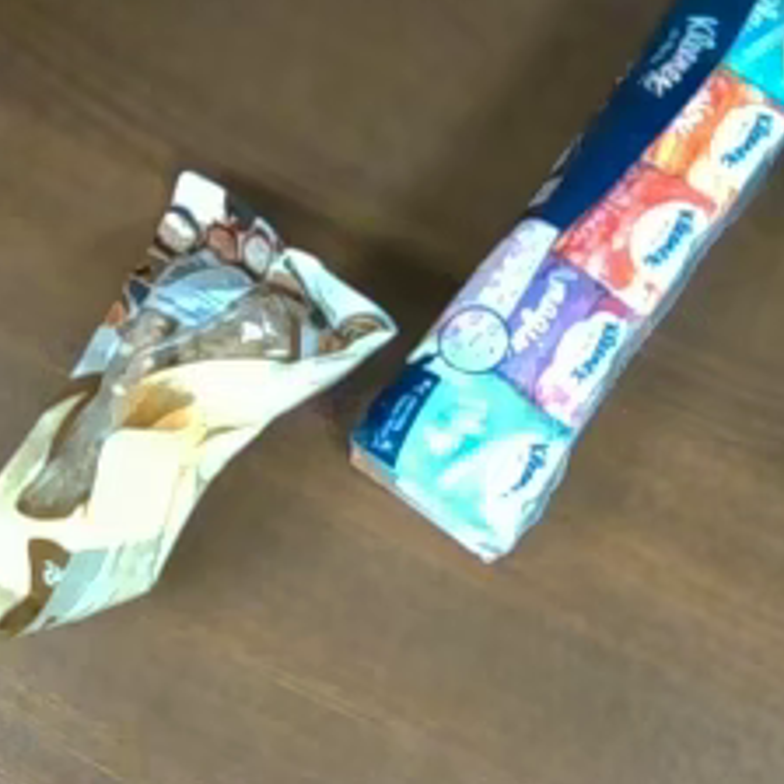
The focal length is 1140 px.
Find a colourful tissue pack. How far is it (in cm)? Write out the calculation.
Pixel: (470, 428)
Opposite edges: (533, 200), (673, 293)
Size in pixels = sqrt((673 - 533)^2 + (293 - 200)^2) = 168 px
Real size: about 6.5 cm
Depth = focal length * real size / size in pixels = 1140 * 6.5 / 168 = 44.1 cm
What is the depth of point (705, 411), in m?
0.488
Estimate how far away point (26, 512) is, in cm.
42.8
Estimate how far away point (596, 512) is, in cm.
47.7
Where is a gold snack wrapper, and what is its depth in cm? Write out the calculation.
Pixel: (239, 330)
Opposite edges: (17, 631), (290, 250)
Size in pixels = sqrt((290 - 17)^2 + (631 - 250)^2) = 469 px
Real size: about 17.5 cm
Depth = focal length * real size / size in pixels = 1140 * 17.5 / 469 = 42.5 cm
